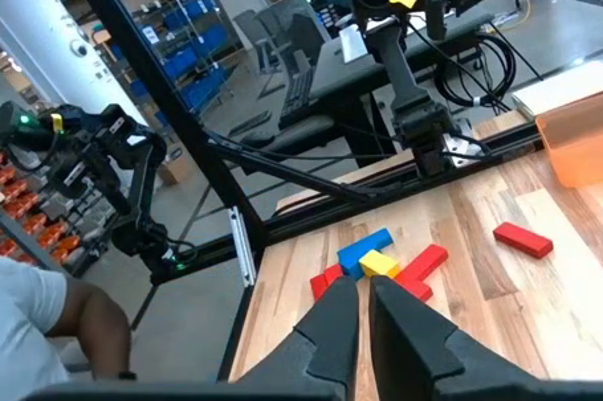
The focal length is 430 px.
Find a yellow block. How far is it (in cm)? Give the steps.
Pixel: (375, 264)
Edges: (359, 262), (398, 264)
Size in pixels = sqrt((398 - 359)^2 + (264 - 262)^2) = 39 px
Actual size ≈ 5.9 cm
Depth = focal length * actual size / size in pixels = 430 * 5.9 / 39 = 65.1 cm
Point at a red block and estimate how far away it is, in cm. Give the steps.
Pixel: (532, 244)
Edges: (496, 228), (549, 251)
Size in pixels = sqrt((549 - 496)^2 + (251 - 228)^2) = 58 px
Actual size ≈ 7.6 cm
Depth = focal length * actual size / size in pixels = 430 * 7.6 / 58 = 56.3 cm
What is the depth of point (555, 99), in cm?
75.6
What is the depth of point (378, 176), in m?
0.86
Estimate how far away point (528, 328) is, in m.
0.46
